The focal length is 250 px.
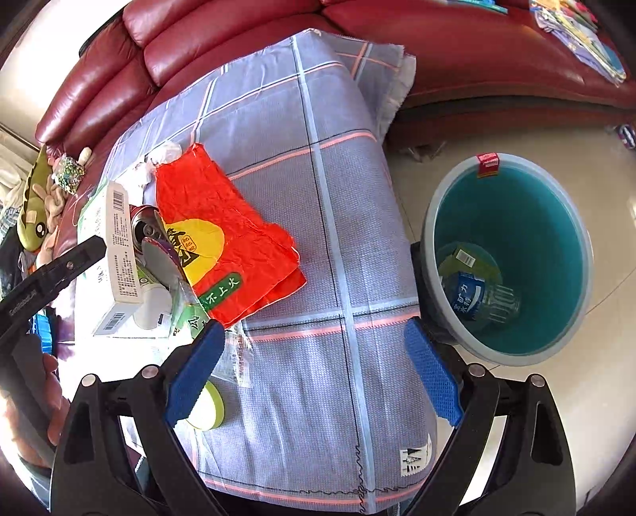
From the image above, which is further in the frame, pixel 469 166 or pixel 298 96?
pixel 298 96

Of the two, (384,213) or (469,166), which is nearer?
(384,213)

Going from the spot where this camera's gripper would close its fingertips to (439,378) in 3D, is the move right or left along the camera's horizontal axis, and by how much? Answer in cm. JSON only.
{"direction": "right", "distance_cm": 4.4}

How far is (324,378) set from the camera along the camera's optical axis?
158 mm

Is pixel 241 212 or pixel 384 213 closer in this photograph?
pixel 384 213

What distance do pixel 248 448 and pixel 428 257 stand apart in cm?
23.5

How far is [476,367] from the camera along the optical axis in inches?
2.65

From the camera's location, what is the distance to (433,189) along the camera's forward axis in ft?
2.126

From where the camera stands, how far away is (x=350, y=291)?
0.559 ft

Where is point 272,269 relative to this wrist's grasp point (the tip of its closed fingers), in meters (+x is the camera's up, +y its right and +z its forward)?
(0.027, -0.030, 0.038)

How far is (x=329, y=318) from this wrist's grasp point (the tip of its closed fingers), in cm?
4.3

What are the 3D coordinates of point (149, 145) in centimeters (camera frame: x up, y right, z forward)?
(20.7, -30.9, 34.7)

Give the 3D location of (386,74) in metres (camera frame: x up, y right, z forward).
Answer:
(0.329, 0.131, 0.336)

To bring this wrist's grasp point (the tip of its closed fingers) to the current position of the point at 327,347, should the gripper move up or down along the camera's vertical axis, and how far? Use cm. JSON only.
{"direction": "down", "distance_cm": 2.8}

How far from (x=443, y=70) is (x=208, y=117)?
43.9 cm

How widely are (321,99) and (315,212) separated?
5.69 inches

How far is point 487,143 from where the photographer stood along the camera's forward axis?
0.620 metres

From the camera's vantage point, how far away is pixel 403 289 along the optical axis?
0.521 feet

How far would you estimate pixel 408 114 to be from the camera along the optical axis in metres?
0.454

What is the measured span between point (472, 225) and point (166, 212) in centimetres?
42.5

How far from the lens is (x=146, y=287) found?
17.9cm

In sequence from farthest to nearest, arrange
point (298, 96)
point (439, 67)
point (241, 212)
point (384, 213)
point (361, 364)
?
point (439, 67)
point (298, 96)
point (241, 212)
point (384, 213)
point (361, 364)

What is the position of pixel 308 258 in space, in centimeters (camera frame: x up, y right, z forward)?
(-0.2, -0.4, 18.6)

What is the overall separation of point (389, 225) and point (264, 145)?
0.156m

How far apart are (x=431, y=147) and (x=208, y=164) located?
0.667 meters

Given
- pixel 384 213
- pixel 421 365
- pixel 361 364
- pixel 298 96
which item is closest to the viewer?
pixel 421 365

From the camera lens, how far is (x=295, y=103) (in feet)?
0.798
